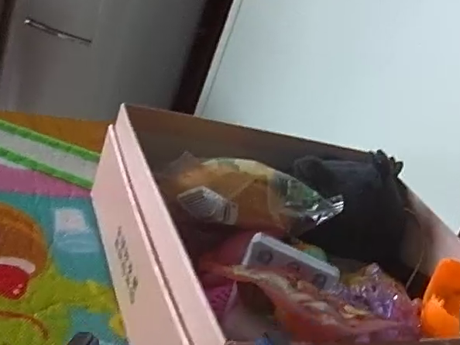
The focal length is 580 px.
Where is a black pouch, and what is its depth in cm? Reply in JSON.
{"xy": [360, 198], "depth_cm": 32.7}
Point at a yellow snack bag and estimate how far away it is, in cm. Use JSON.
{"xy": [237, 189], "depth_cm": 29.9}
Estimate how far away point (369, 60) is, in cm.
53.8
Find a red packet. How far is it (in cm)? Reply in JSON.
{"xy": [314, 305], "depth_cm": 24.5}
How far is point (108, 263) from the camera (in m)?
0.31
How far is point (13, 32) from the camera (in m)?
0.97
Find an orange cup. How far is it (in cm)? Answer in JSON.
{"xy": [453, 290], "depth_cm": 29.3}
